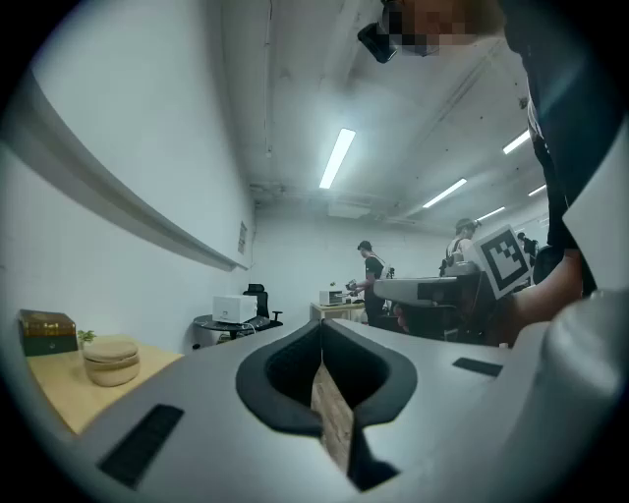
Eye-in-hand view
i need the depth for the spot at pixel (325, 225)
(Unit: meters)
Close to 3.830 m.

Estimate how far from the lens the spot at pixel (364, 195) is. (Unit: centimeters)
It's about 331.4 cm away.

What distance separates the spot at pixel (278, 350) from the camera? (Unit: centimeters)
Close to 6.7 cm.

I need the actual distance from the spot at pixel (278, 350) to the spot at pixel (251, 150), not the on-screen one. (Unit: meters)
2.728 m

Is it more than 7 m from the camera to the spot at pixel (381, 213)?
No.

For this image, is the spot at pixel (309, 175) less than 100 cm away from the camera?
No.

